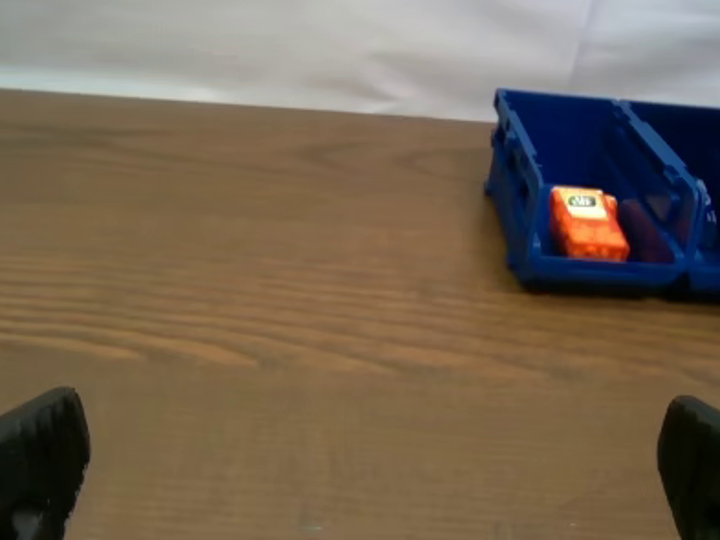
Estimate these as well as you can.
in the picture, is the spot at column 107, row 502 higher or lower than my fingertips In the picture, the spot at column 107, row 502 appears lower than the fingertips.
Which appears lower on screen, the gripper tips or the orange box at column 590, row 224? The gripper tips are lower in the photo.
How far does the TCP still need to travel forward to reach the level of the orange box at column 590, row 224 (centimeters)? About 27.4 centimeters along the axis.
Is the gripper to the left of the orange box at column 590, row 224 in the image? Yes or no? Yes
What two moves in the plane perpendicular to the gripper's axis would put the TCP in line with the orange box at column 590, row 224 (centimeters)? The gripper should go 12.9 centimeters right and 10.2 centimeters down.
